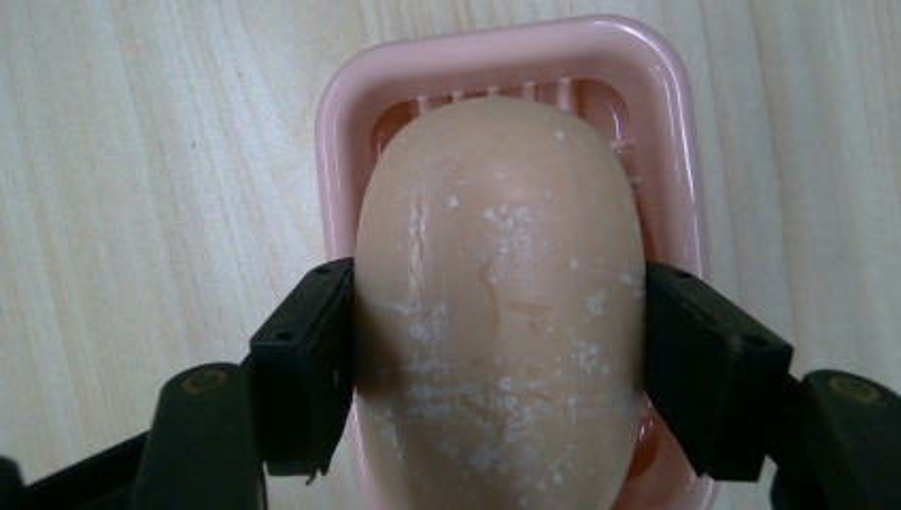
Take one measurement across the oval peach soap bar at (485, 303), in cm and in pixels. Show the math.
Real size ≈ 5.0 cm
Edge pixels: (355, 303), (642, 303)
Size in the image = 642 − 355 = 287 px
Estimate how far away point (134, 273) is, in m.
0.142
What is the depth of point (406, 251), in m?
0.073
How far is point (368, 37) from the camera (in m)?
0.133
